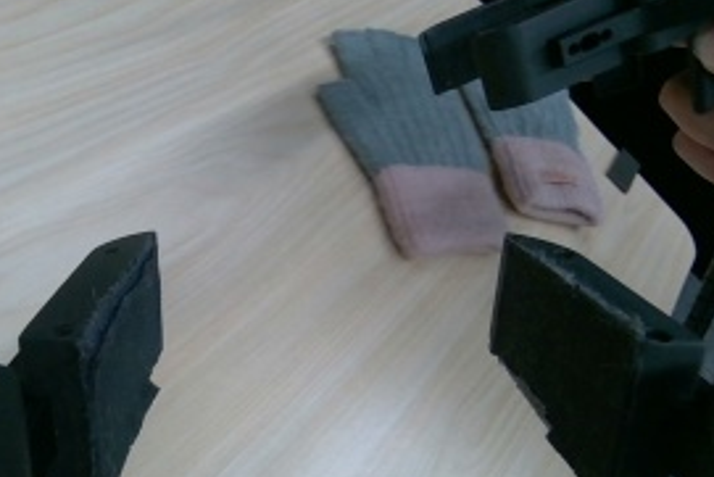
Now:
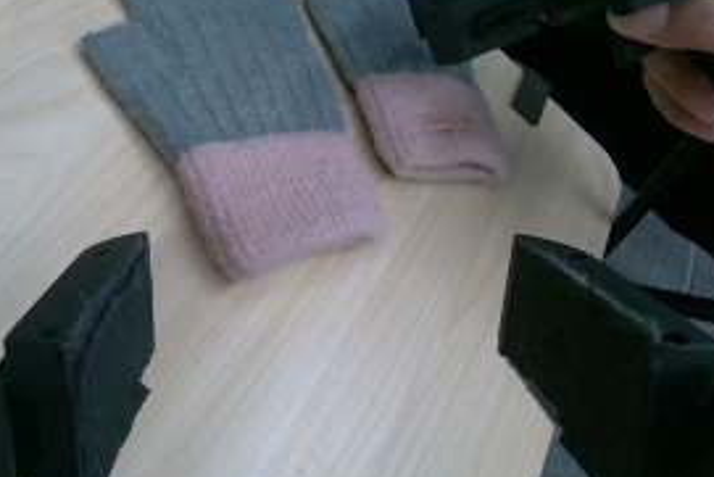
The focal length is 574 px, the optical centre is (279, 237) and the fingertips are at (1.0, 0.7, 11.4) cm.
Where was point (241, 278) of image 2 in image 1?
[417, 255]
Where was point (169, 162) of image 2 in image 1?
[370, 174]
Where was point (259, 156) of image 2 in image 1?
[431, 178]
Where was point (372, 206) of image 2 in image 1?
[504, 226]
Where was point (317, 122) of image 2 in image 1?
[467, 162]
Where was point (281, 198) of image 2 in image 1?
[445, 208]
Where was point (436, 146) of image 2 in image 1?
[549, 193]
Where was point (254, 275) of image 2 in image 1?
[426, 255]
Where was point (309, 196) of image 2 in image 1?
[463, 210]
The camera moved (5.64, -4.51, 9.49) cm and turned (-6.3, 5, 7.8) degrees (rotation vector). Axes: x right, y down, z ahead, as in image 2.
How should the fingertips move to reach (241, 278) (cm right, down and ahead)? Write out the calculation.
Same point in image 1: (417, 255)
Lens distortion: small
With the camera's turn undone = (417, 255) rotated by (6.3, -5, -7.8) degrees = (362, 177)
Parallax in x = 362 - 241 = 121 px
Pixels from centre = 362 - 279 = 83 px
Depth = (focal length · move right - pixels from centre · move ahead) / parallax = (574 · 5.64 - 83 · 9.49) / 121 = (3237.36 - 787.67) / 121 = 2449.69 / 121 = 20.2 cm
Right of the camera = (x - centre x) · depth / focal length = (241 - 279) · 20.2 / 574 = -1.3 cm
Down from the camera = (y - centre y) · depth / focal length = (278 - 237) · 20.2 / 574 = 1.4 cm
From the fingertips = (right, down, depth) - fingertips = (-1.3, 1.4, 20.2) - (1.0, 0.7, 11.4) = (-2.3, 0.7, 8.8) cm
Would the fingertips close on that exact spot? no
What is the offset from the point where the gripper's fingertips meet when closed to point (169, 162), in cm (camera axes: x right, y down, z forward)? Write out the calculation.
Same point in image 1: (370, 174)
Lens distortion: small
With the camera's turn undone = (370, 174) rotated by (6.3, -5, -7.8) degrees = (307, 102)
Parallax in x = 307 - 169 = 138 px
Pixels from centre = 307 - 279 = 28 px
Depth = (focal length · move right - pixels from centre · move ahead) / parallax = (574 · 5.64 - 28 · 9.49) / 138 = (3237.36 - 265.72) / 138 = 2971.64 / 138 = 21.5 cm
Right of the camera = (x - centre x) · depth / focal length = (169 - 279) · 21.5 / 574 = -4.1 cm
Down from the camera = (y - centre y) · depth / focal length = (162 - 237) · 21.5 / 574 = -2.8 cm
From the fingertips = (right, down, depth) - fingertips = (-4.1, -2.8, 21.5) - (1.0, 0.7, 11.4) = (-5.1, -3.5, 10.1) cm
Would the fingertips close on that exact spot? no
